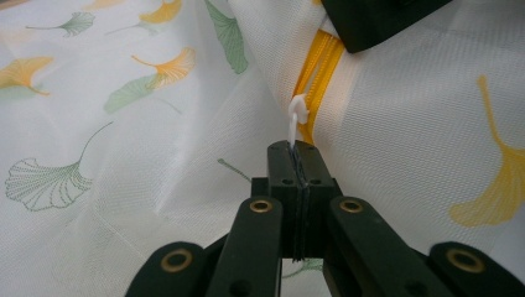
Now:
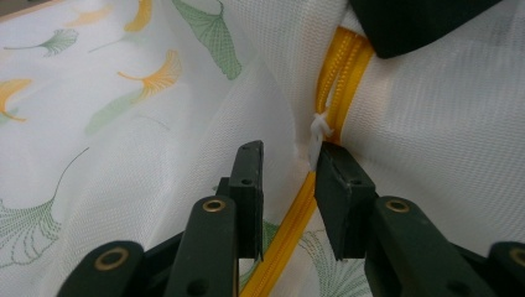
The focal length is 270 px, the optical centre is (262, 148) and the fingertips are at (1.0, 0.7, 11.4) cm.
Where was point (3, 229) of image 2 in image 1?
[39, 181]
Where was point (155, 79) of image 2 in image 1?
[168, 68]
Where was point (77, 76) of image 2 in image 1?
[95, 57]
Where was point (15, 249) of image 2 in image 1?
[53, 196]
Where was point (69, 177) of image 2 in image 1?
[93, 144]
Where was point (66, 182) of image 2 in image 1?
[91, 148]
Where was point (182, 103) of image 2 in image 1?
[193, 91]
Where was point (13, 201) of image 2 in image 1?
[45, 160]
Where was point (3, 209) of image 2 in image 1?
[37, 166]
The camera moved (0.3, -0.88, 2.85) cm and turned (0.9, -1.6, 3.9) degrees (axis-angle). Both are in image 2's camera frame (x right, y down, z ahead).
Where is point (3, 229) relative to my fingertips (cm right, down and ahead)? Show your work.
Same point in image 1: (39, 181)
Lens distortion: small
Corrected for the turn = (39, 181) rotated by (-0.9, 1.6, -3.9) degrees = (54, 199)
Shift in x = 54 - 3 = 51 px
Pixels from centre = 54 - 262 = -208 px
Depth = (focal length * move right - pixels from centre * move ahead) / shift = (270 * 0.3 - (-208) * 2.85) / 51 = (81 - (-592.8)) / 51 = 673.8 / 51 = 13.2 cm
Right of the camera = (x - centre x) * depth / focal length = (3 - 262) * 13.2 / 270 = -12.7 cm
Down from the camera = (y - centre y) * depth / focal length = (229 - 148) * 13.2 / 270 = 4.0 cm
Offset = (right, down, depth) - fingertips = (-12.7, 4.0, 13.2) - (1.0, 0.7, 11.4) = (-13.7, 3.3, 1.8) cm
Is that point where the fingertips would close? no
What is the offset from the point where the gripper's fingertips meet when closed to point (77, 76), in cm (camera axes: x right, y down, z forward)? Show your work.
Same point in image 1: (95, 57)
Lens distortion: small
Corrected for the turn = (95, 57) rotated by (-0.9, 1.6, -3.9) degrees = (101, 74)
Shift in x = 101 - 77 = 24 px
Pixels from centre = 101 - 262 = -161 px
Depth = (focal length * move right - pixels from centre * move ahead) / shift = (270 * 0.3 - (-161) * 2.85) / 24 = (81 - (-458.85)) / 24 = 539.85 / 24 = 22.5 cm
Right of the camera: about -15.7 cm
Down from the camera: about -6.1 cm
Offset = (right, down, depth) - fingertips = (-15.7, -6.1, 22.5) - (1.0, 0.7, 11.4) = (-16.7, -6.8, 11.1) cm
Is that point where the fingertips would close? no
